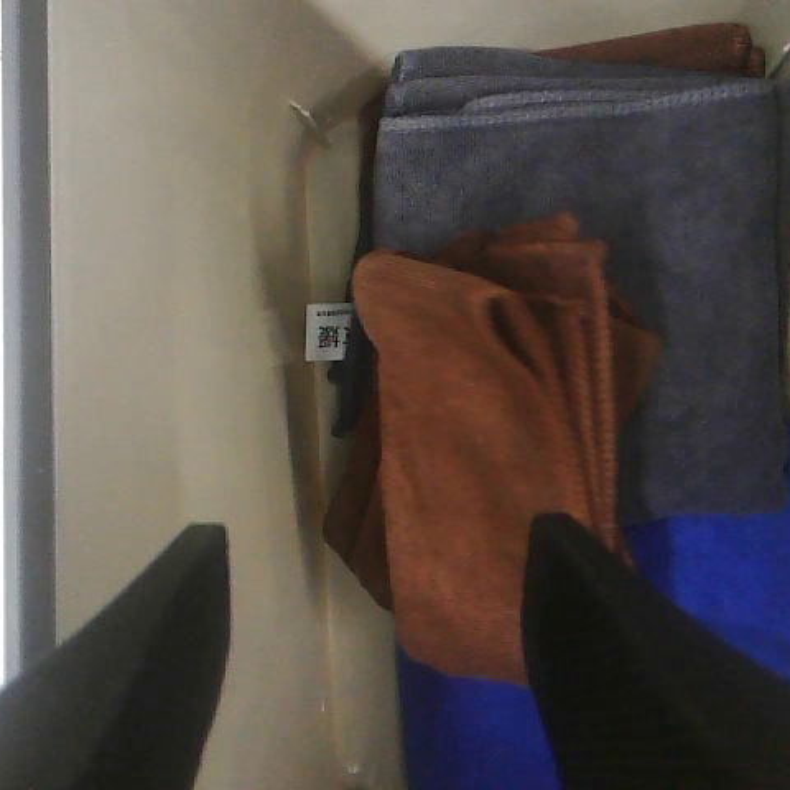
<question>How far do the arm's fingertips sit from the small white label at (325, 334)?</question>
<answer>about 24.9 centimeters</answer>
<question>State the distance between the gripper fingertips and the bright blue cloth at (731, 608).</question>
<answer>about 23.8 centimeters</answer>
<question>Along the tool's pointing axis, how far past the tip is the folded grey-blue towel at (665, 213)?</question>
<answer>about 21.1 centimeters</answer>
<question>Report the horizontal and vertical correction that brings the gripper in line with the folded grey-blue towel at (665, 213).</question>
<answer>11.7 centimeters right, then 1.5 centimeters up</answer>
